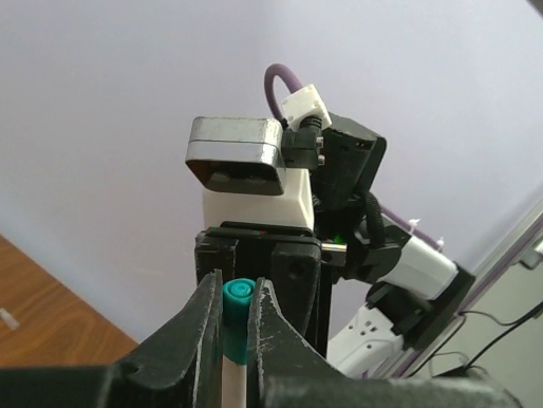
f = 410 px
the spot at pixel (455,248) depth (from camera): 79.5 cm
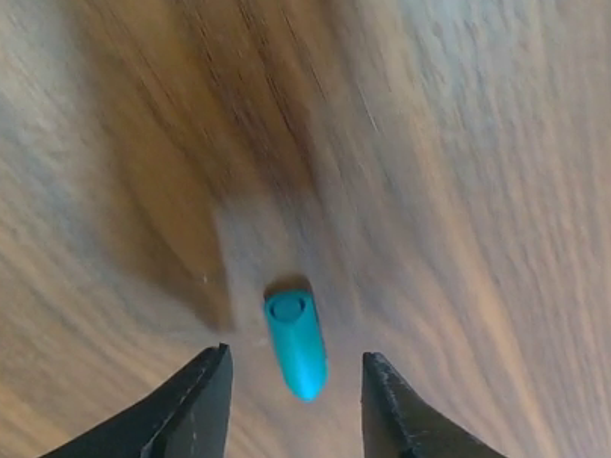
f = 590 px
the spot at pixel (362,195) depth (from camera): 13.4 cm
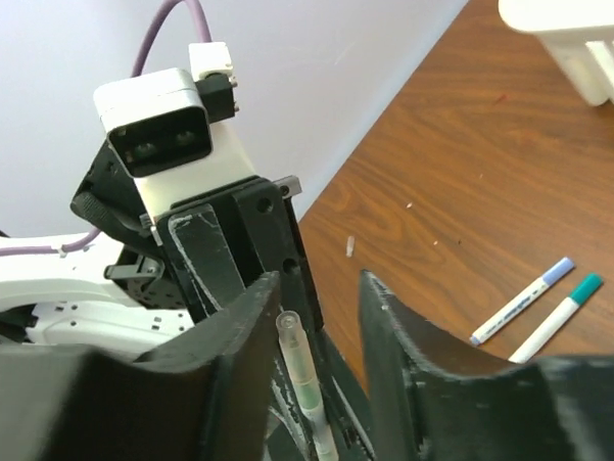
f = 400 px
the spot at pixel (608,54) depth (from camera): 32.9 cm
